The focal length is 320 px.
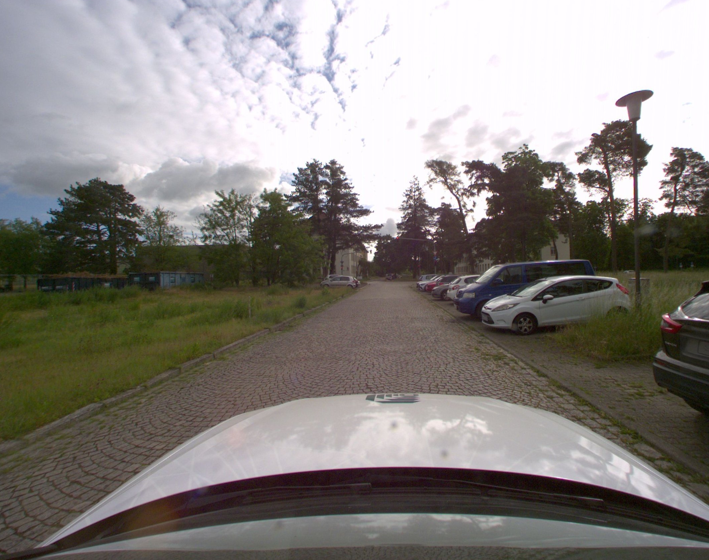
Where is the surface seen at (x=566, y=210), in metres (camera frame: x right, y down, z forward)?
(44.44, -14.24, 62.83)

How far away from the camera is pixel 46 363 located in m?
6.57

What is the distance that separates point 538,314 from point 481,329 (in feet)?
5.18

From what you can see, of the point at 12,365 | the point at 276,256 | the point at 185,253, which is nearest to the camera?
the point at 12,365

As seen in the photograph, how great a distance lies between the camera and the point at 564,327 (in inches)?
268

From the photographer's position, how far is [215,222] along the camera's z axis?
31.2m

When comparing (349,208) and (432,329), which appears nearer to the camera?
(432,329)

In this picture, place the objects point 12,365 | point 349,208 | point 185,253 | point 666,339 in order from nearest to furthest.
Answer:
1. point 666,339
2. point 12,365
3. point 349,208
4. point 185,253

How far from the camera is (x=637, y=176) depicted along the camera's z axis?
248 inches

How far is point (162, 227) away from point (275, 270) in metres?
36.2

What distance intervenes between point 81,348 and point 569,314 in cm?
1116

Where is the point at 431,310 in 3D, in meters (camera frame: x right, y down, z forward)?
(3.42, 1.30, 13.74)

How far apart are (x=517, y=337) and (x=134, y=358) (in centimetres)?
812

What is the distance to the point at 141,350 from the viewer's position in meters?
7.22

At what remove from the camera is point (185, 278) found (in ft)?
102

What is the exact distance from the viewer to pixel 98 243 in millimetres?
56369

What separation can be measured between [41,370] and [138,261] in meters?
71.1

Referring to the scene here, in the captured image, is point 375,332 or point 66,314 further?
point 66,314

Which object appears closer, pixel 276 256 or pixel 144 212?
pixel 276 256

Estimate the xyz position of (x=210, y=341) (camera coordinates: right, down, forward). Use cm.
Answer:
(-319, 136, 774)

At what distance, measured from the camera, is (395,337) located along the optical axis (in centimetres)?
800

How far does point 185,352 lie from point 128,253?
6108 centimetres

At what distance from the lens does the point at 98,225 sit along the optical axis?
201 ft
